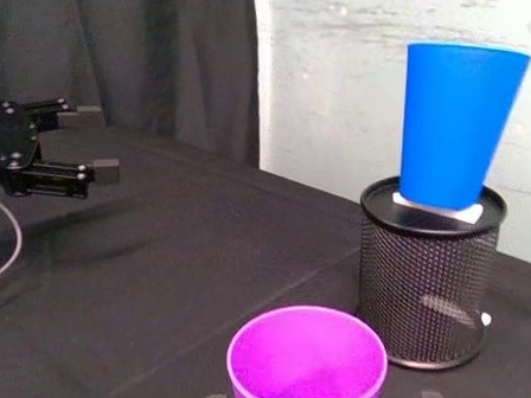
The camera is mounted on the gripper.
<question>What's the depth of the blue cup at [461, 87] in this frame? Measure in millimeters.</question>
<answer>Roughly 227 millimeters from the viewpoint.</answer>
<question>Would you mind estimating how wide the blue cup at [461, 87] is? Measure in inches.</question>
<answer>2.0 inches or so.</answer>
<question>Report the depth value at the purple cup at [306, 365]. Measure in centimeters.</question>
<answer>Looks like 22.3 centimeters.</answer>
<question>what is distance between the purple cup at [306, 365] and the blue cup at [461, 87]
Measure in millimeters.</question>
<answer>Around 155 millimeters.</answer>
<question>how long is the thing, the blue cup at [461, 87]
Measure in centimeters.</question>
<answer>About 8.2 centimeters.</answer>
